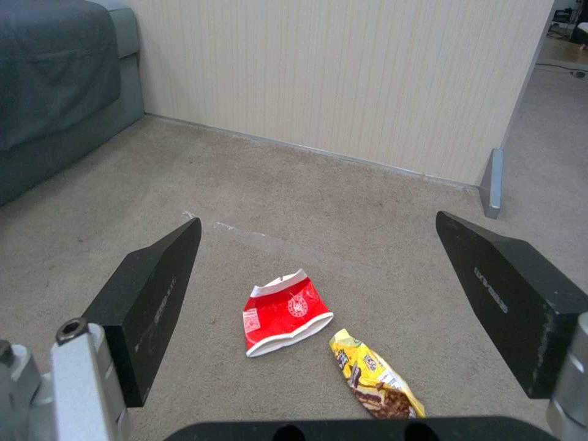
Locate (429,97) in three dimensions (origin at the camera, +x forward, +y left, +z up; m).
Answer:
(0.927, -0.420, 0.291)

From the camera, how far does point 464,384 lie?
520 millimetres

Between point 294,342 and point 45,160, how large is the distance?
0.78 meters

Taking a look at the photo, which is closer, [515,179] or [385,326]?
[385,326]

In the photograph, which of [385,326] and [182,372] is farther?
[385,326]

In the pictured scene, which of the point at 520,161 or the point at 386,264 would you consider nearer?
the point at 386,264

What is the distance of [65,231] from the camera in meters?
0.69

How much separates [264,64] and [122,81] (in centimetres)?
49.0

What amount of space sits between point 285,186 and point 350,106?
30.9cm

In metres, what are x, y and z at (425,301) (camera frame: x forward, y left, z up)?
(0.642, -0.282, -0.129)

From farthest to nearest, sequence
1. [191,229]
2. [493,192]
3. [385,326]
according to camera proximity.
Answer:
1. [493,192]
2. [385,326]
3. [191,229]

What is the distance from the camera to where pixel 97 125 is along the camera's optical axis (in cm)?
95.2

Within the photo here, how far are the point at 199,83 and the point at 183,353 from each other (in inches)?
31.32

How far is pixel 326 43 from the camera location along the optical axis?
3.041 ft

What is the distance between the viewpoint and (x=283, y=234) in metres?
0.75

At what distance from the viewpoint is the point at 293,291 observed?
587 millimetres

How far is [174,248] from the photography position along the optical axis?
0.11 m

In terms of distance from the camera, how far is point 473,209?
91.7 cm

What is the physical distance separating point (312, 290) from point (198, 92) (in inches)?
30.43

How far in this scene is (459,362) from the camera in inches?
21.54

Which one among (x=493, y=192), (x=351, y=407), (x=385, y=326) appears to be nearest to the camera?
(x=351, y=407)

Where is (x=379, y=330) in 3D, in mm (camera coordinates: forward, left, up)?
(582, -165, -160)

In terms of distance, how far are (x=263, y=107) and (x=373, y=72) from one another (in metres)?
0.38
